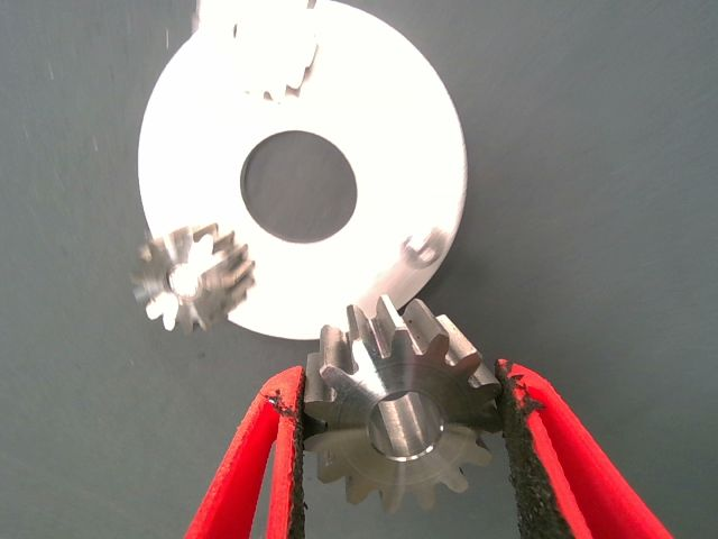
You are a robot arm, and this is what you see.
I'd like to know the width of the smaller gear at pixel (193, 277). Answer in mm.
Close to 46 millimeters.
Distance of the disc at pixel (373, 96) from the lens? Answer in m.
0.174 meters or so.
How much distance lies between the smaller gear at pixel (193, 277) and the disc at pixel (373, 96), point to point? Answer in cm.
It's about 10.1 centimeters.
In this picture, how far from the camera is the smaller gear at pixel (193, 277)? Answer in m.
Approximately 0.165 meters.
